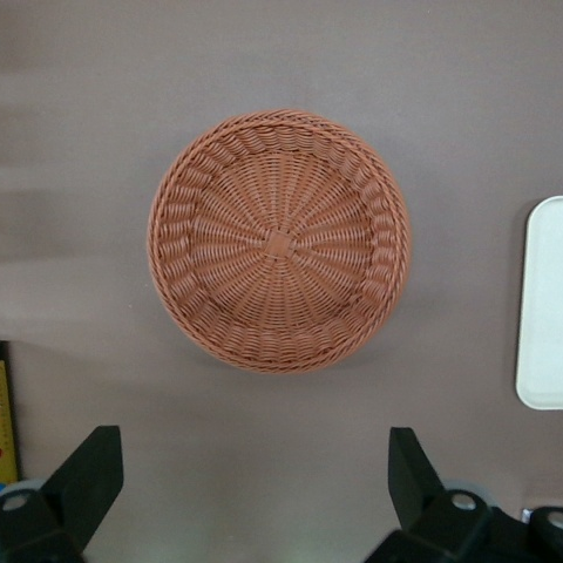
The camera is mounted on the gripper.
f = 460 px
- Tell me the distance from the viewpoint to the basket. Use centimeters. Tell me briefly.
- Roughly 54.6cm.
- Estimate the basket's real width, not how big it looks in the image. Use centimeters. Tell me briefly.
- Roughly 28.8cm.
